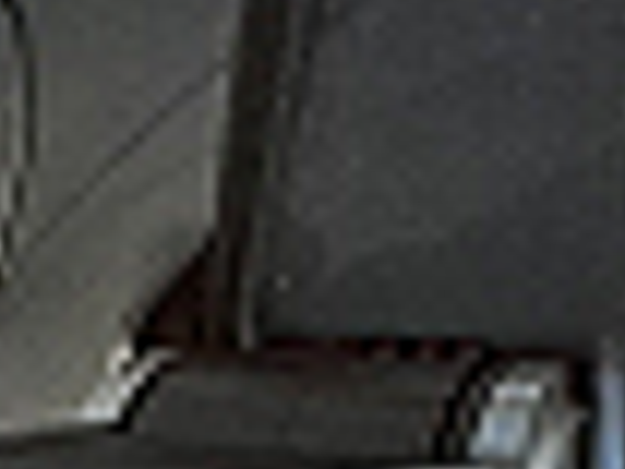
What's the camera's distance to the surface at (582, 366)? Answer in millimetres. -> 361 millimetres
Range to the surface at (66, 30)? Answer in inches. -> 21.7 inches
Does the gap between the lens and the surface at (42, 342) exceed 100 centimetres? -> no
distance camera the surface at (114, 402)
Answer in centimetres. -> 39.3 centimetres
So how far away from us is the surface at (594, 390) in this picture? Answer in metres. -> 0.348 metres
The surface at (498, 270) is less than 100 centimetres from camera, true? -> yes
